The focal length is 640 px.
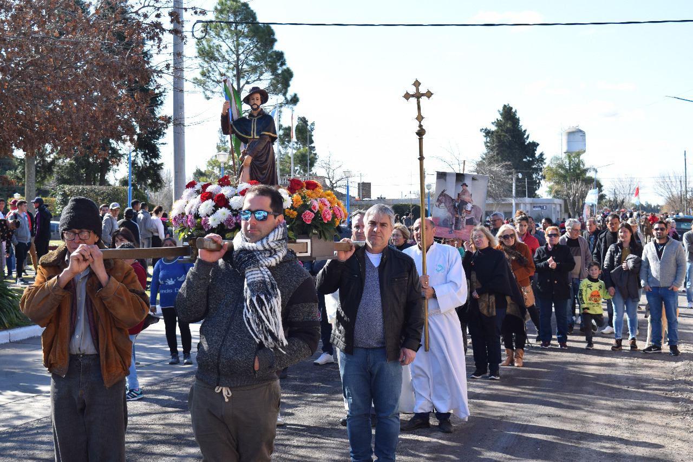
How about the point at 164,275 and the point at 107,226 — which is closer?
the point at 164,275

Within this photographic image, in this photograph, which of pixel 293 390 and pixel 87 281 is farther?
pixel 293 390

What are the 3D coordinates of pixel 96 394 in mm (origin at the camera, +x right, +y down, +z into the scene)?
(-1409, 922, 3627)

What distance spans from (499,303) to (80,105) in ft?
23.4

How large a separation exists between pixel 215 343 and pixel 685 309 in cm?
1454

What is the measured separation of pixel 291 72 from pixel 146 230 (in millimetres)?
23520

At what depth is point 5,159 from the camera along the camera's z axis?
1554 inches

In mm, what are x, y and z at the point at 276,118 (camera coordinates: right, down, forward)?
(-4274, -6918, 39500)

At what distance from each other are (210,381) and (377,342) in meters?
1.75

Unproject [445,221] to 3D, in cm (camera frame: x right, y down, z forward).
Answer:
(159, -15, 1038)

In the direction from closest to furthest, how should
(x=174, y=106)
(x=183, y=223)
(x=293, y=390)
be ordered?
1. (x=183, y=223)
2. (x=293, y=390)
3. (x=174, y=106)

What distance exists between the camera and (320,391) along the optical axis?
7535 mm

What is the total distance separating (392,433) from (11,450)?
10.5ft

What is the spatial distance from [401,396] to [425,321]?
0.77 metres

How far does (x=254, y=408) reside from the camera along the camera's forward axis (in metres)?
3.15

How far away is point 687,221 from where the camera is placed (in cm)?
2773

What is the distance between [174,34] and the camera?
1097 centimetres

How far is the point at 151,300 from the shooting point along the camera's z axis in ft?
29.0

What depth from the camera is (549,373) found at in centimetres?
863

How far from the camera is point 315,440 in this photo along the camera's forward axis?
227 inches

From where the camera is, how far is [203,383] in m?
3.20

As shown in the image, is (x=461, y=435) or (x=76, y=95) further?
(x=76, y=95)

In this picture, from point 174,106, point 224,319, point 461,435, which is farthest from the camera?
point 174,106
